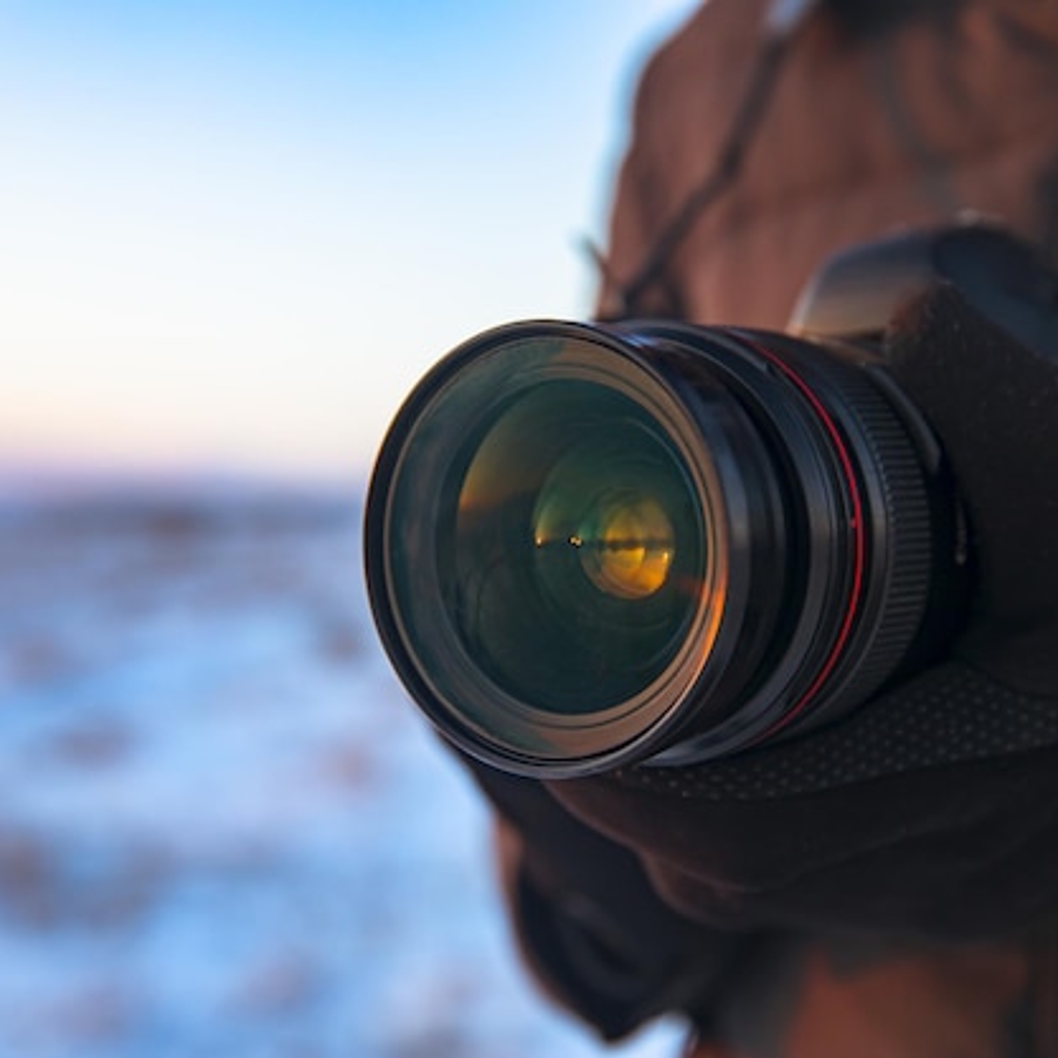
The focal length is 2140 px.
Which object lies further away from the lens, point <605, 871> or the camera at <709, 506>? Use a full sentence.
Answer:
For point <605, 871> versus the camera at <709, 506>, the deeper object is point <605, 871>.
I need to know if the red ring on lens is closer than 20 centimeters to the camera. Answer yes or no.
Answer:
no
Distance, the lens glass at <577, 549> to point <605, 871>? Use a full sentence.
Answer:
Measured in 3D, the distance from the lens glass at <577, 549> to point <605, 871> is 14.5 centimeters.
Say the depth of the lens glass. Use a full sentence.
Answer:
From where the picture was taken, the lens glass is about 41.6 centimeters away.
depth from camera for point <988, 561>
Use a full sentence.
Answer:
Seen from the camera, point <988, 561> lies at a depth of 43.8 centimeters.
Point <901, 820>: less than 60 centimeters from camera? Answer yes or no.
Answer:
yes
